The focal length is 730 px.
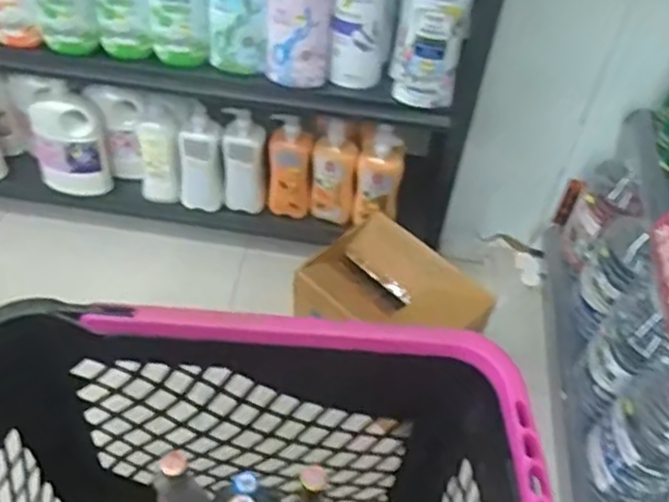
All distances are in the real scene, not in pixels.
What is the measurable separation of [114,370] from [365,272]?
0.673 metres

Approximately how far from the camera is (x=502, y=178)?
1657mm

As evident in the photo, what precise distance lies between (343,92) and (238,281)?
0.602m

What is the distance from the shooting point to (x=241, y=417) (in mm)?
855

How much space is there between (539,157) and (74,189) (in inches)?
41.40

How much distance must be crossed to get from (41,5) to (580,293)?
1.185m

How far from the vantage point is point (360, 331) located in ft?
2.481

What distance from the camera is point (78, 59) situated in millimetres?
1389

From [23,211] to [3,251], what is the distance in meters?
0.148

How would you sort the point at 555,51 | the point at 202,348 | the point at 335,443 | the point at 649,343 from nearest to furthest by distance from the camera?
the point at 202,348 < the point at 335,443 < the point at 649,343 < the point at 555,51

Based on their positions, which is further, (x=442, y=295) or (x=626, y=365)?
(x=442, y=295)

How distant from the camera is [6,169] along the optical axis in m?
1.701

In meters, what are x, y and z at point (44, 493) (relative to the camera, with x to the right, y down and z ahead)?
(-0.354, 0.295, 0.898)

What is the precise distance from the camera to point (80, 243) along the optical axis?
1.769m

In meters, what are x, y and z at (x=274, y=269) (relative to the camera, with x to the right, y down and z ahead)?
(-0.142, 0.043, 1.724)

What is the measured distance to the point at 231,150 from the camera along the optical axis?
4.991 feet

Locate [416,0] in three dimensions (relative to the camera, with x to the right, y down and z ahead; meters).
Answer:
(0.135, -0.409, 1.165)

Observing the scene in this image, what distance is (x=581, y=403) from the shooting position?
1346mm

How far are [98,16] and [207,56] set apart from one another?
203mm

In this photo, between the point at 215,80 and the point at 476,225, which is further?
the point at 476,225

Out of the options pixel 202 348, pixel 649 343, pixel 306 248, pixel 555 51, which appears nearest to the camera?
pixel 202 348

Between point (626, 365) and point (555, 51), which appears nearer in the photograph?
point (626, 365)

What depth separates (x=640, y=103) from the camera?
4.687 feet
